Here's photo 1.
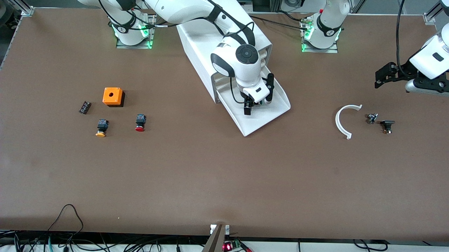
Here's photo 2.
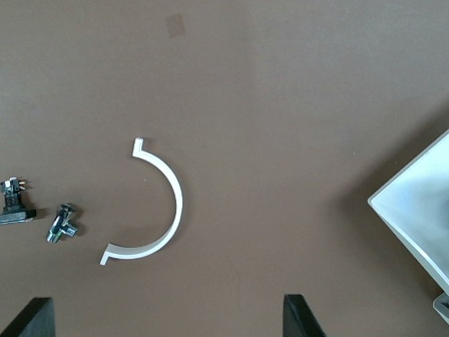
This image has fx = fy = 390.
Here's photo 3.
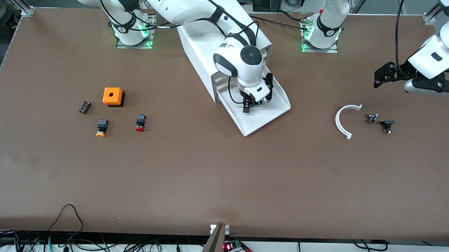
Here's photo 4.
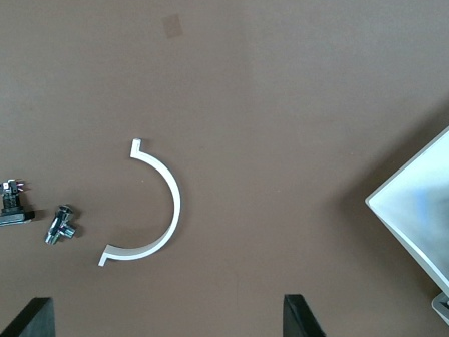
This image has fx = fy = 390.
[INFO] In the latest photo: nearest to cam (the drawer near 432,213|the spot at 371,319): the drawer near 432,213
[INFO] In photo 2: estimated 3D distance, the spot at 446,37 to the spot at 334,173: 25 centimetres
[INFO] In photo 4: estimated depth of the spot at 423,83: 57 centimetres
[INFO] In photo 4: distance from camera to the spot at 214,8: 54 centimetres
